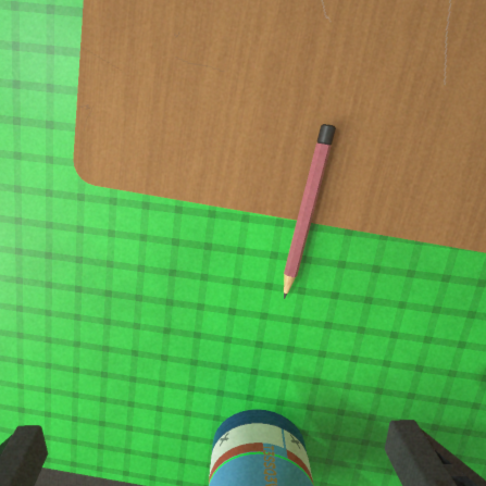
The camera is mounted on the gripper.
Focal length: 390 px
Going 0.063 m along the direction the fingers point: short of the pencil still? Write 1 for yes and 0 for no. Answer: 1
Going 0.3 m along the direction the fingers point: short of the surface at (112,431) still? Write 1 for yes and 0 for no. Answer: 0
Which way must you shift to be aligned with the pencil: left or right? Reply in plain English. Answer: Right, judging by the image.
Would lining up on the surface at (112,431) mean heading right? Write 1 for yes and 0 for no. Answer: 0
